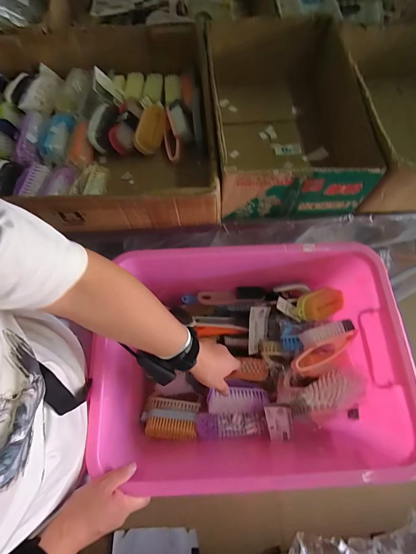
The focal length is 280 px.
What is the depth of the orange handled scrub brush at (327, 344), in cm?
56.2
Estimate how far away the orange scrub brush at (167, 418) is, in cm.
62.7
